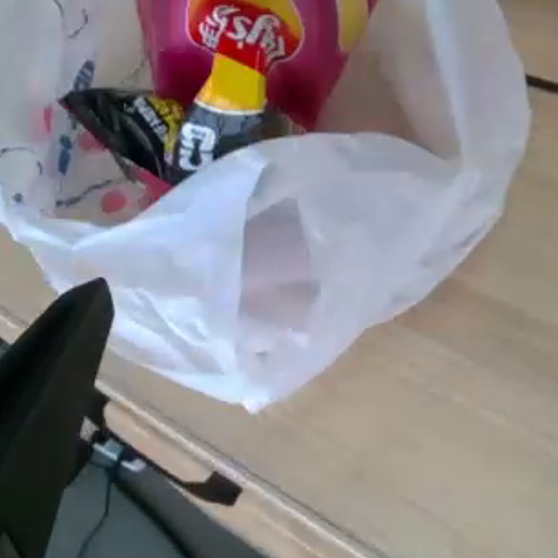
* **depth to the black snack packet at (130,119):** 28.3 cm
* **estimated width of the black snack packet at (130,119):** 3.1 cm
